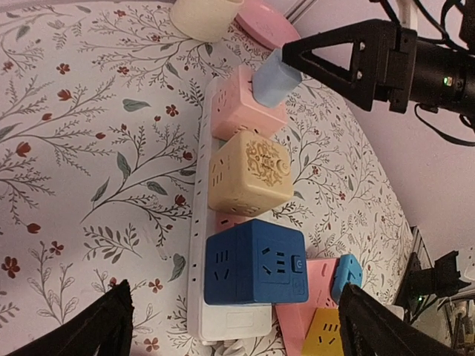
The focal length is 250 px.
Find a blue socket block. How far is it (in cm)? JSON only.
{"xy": [254, 261], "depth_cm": 15.9}
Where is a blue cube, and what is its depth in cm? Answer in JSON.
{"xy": [274, 81], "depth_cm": 21.2}
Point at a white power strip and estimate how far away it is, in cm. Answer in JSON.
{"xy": [211, 322], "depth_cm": 18.6}
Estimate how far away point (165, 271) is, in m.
0.213
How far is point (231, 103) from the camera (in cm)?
23.3
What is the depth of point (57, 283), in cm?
15.6
